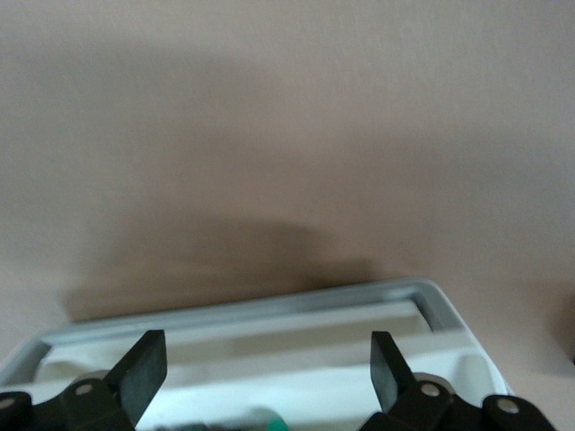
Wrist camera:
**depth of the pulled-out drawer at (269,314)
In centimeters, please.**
23.1 centimetres

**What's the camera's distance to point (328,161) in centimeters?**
20.3 centimetres

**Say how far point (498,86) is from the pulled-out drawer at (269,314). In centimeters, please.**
18.9 centimetres

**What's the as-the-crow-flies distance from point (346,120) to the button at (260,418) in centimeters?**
19.1 centimetres

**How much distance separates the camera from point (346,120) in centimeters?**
19.3 centimetres

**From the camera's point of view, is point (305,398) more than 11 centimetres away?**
Yes

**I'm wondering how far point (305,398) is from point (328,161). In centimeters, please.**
14.2 centimetres

